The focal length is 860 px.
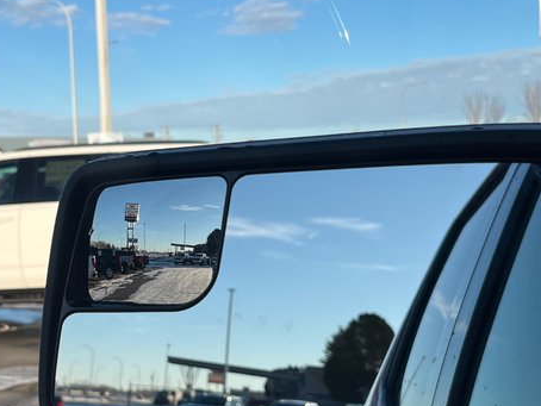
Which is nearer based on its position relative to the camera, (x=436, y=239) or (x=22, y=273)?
(x=436, y=239)

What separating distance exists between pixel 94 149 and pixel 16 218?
3.93 ft

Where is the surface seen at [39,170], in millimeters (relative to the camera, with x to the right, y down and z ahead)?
(-2636, -363, 9746)

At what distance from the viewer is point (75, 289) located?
5.05 ft

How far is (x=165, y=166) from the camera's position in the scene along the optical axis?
4.76 ft

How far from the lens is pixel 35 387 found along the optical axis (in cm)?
711

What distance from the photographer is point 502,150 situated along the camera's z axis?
3.55 ft

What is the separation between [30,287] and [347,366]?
28.8ft

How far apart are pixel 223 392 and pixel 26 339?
8.57 metres

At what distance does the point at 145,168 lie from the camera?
1.48 m

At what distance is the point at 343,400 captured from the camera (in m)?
1.39

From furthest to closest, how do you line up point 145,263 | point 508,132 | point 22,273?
point 22,273
point 145,263
point 508,132

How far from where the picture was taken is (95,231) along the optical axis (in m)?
1.52

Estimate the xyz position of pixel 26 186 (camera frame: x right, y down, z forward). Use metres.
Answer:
(-2.78, -0.19, 9.71)

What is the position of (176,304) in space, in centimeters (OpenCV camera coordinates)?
(-16, 18, 147)

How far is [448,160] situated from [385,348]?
44cm

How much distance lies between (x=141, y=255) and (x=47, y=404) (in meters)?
0.45

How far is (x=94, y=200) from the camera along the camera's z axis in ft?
5.07

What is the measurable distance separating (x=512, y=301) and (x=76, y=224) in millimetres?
775

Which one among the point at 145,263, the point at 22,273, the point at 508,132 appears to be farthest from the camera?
the point at 22,273

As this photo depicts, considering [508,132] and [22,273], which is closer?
[508,132]

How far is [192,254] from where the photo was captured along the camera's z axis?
1.38 metres

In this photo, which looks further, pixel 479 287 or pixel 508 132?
pixel 479 287
